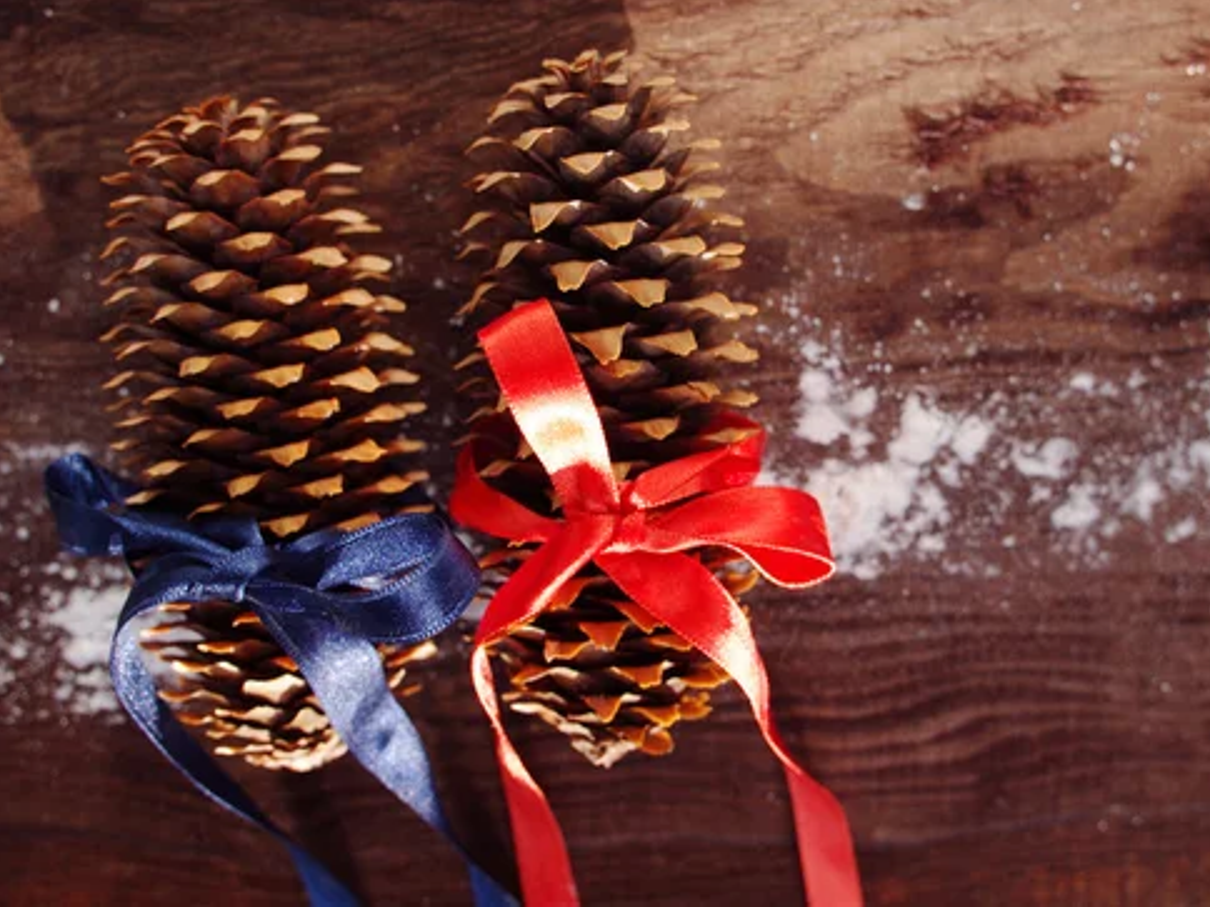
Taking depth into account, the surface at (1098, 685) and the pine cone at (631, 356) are 12.3cm apart.
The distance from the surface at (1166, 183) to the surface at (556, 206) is 12.9cm.
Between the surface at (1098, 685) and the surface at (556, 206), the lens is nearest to the surface at (556, 206).
